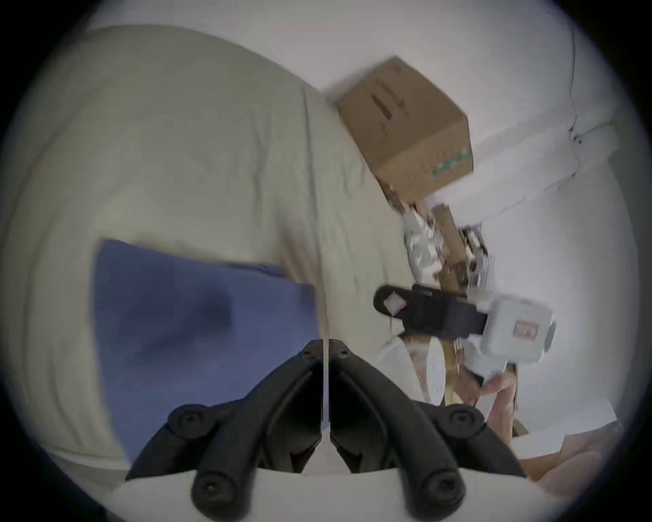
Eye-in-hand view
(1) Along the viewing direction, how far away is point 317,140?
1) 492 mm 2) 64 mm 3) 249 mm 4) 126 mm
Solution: 1)
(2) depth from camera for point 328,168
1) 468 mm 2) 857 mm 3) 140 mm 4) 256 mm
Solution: 1)
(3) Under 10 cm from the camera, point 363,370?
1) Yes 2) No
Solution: 1)
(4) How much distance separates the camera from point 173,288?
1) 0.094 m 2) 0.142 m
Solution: 2)
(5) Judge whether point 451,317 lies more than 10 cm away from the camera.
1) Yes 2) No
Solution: 1)
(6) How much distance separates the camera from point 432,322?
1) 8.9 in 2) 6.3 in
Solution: 2)
